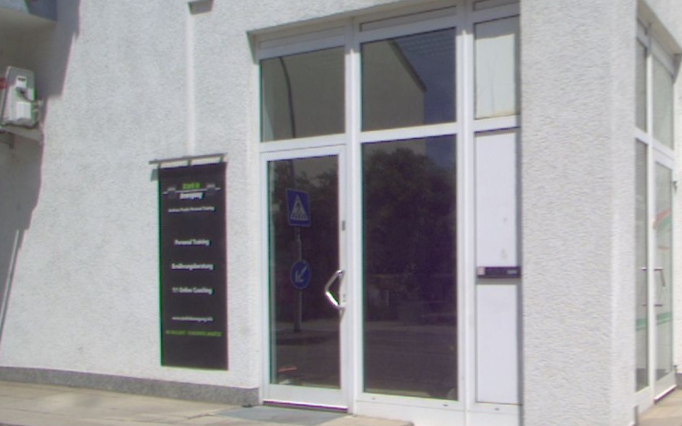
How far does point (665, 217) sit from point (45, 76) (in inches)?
262

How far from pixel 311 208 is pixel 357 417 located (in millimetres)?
9470

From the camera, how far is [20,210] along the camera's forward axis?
9.68 metres

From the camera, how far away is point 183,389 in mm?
7887

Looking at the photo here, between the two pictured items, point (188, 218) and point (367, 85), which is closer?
point (367, 85)

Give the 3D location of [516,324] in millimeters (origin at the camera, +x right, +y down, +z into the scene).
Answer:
(1296, 789, 5899)

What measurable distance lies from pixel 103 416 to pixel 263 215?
2094mm

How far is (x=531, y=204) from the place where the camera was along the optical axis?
5.74m

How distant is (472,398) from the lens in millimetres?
6074

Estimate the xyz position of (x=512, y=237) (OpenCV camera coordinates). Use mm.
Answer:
(1272, 169, 5973)

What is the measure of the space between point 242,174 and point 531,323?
122 inches

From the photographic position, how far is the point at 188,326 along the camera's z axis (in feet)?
26.0

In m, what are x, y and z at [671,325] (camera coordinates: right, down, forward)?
(3.22, 1.05, 7.52)

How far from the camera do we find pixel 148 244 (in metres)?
8.35

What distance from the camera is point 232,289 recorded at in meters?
7.62

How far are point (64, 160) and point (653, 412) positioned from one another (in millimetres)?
6417

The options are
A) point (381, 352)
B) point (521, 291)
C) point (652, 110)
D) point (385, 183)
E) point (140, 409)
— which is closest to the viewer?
point (521, 291)

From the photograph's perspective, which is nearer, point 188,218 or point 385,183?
point 188,218

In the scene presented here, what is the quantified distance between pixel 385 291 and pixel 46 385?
407cm

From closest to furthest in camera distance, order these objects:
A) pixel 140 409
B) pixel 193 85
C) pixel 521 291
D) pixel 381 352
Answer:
pixel 521 291 < pixel 140 409 < pixel 193 85 < pixel 381 352

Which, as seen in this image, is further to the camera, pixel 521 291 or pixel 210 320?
pixel 210 320

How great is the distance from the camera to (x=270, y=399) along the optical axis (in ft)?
24.2

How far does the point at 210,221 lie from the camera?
7.78 m
